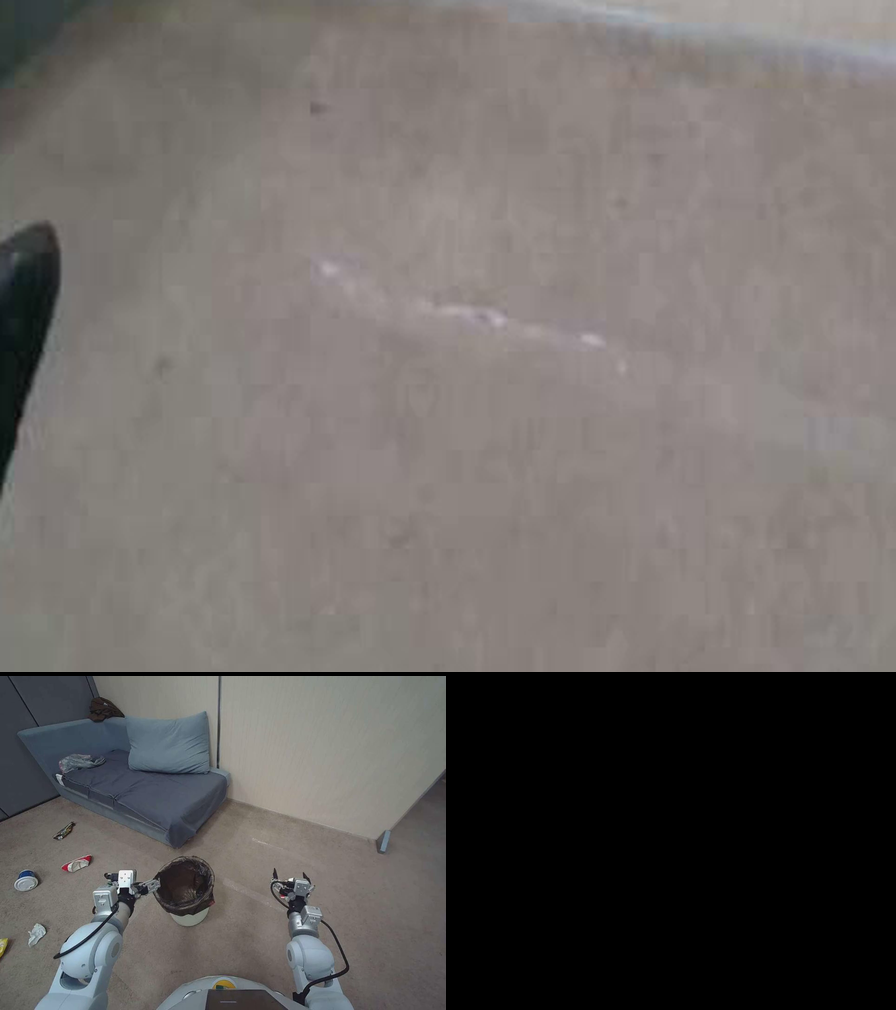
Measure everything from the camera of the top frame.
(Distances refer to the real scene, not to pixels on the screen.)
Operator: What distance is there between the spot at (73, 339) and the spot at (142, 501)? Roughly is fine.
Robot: The estimated distance from the spot at (142, 501) to the spot at (73, 339) is 15 centimeters.
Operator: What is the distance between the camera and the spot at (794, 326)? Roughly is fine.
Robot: From the viewpoint of this photo, the spot at (794, 326) is 73 centimeters away.
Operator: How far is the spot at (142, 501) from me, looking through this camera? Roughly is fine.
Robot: In camera coordinates, the spot at (142, 501) has a depth of 62 centimeters.
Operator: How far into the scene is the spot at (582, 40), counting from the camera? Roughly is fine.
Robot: Along the camera's viewing axis, the spot at (582, 40) is 103 centimeters out.
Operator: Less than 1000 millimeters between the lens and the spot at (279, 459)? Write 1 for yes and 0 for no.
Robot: 1
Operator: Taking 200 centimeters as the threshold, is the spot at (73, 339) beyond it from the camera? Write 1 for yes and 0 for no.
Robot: 0
